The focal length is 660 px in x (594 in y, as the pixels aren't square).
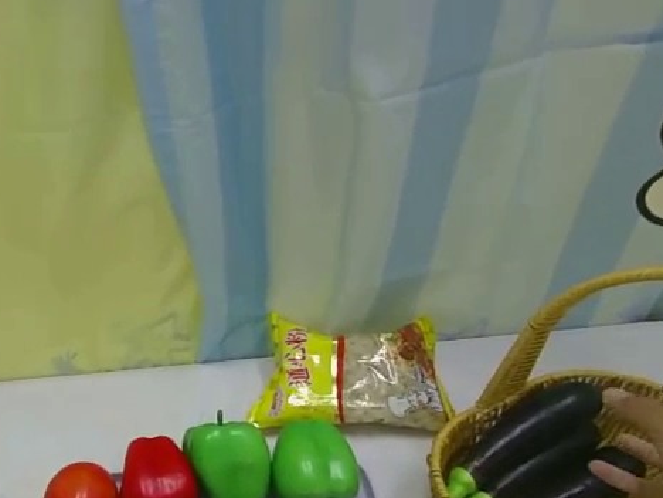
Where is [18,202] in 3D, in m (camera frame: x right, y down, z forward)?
(-0.264, -0.052, 0.544)

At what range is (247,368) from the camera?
72.8 cm

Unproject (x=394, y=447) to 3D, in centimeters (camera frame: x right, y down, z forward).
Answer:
(6.2, 20.9, 65.8)

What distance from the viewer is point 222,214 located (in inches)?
23.74

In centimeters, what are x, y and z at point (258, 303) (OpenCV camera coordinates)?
(-7.3, 6.1, 70.8)

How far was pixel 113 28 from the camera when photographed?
48.0 cm

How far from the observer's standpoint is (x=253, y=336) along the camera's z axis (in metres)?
0.734

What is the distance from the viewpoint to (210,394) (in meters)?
0.689

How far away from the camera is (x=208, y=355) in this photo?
2.369 feet

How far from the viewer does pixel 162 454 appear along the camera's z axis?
0.550 metres

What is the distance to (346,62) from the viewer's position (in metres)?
0.549

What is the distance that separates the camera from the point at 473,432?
0.621m

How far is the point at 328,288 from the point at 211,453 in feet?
0.788

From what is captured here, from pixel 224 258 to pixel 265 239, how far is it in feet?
0.155

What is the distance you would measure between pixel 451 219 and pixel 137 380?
0.360 meters

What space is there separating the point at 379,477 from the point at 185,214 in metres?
0.321

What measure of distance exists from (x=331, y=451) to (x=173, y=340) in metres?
0.221
